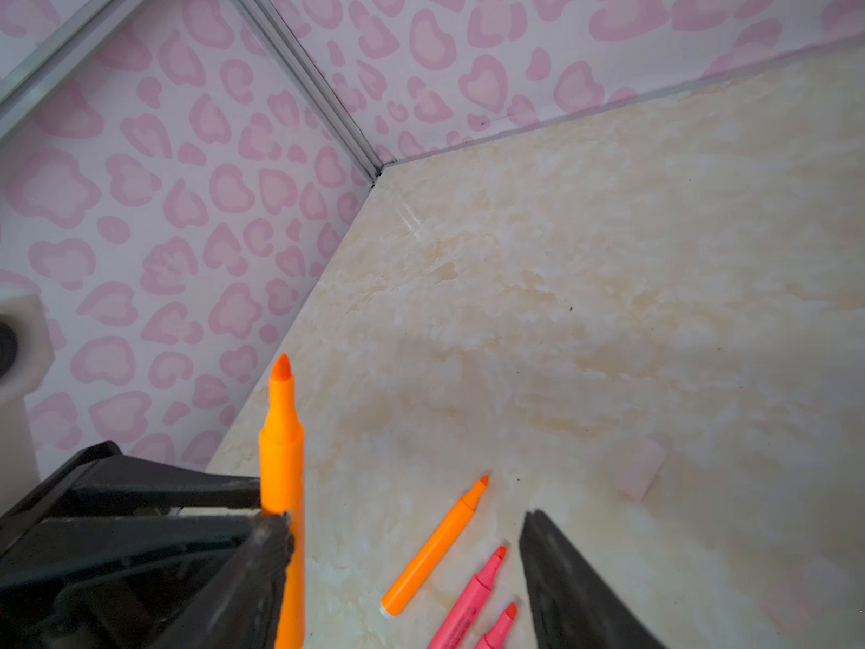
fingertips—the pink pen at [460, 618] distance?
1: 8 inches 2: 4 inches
1
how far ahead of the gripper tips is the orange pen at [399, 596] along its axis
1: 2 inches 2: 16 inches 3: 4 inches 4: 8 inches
3
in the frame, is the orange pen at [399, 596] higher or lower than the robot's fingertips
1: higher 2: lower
2
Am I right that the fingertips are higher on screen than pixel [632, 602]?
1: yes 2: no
1
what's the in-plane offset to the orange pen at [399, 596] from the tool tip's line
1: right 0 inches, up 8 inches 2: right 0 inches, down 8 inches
2
